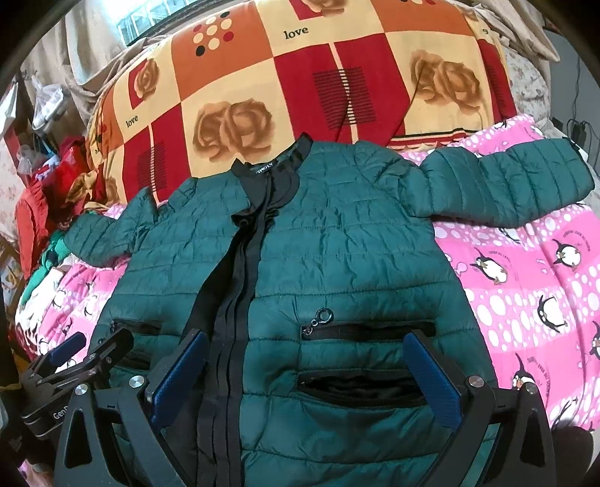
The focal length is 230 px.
camera-to-point (221, 328) distance (centimeters) = 20.1
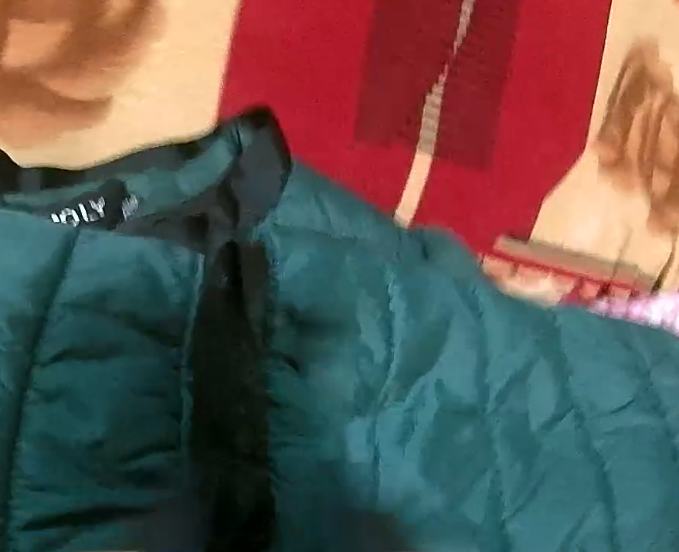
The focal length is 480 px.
camera-to-point (62, 365) distance (centimeters) = 11.5
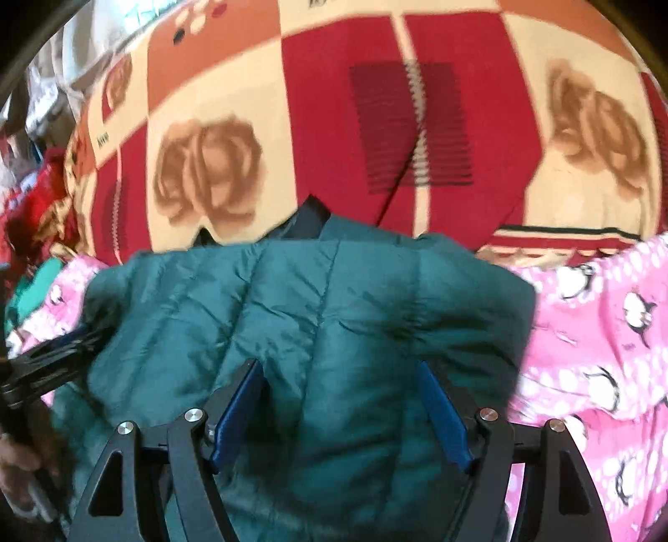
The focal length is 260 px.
camera-to-point (140, 287) distance (centimeters) = 19.1
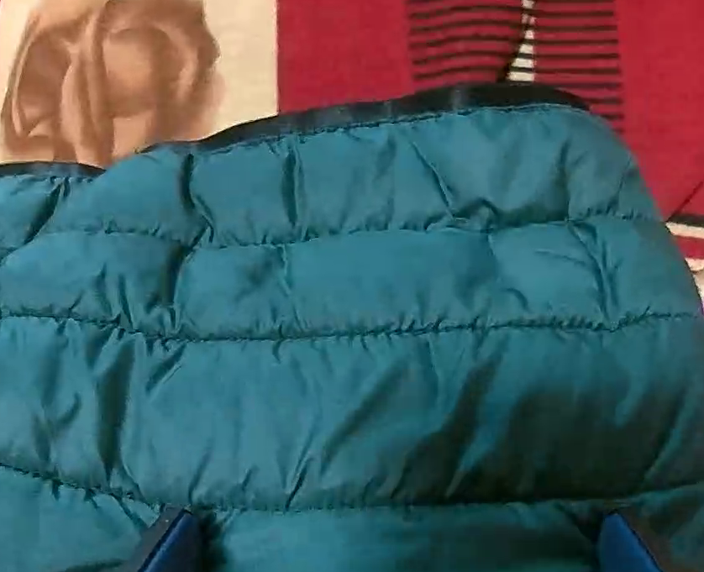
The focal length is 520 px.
camera-to-point (303, 6) distance (centimeters) = 25.1
